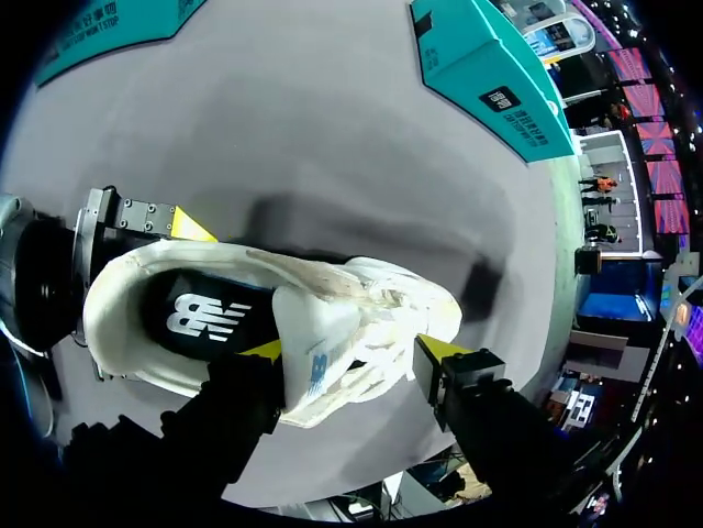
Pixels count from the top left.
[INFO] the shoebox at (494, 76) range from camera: 20.8 centimeters.
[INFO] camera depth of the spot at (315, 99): 19.9 centimeters.
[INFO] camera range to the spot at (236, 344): 13.6 centimeters.
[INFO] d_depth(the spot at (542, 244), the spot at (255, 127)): 27.8 centimeters.
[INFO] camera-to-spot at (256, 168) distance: 17.8 centimeters.
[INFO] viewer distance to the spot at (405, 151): 24.8 centimeters.
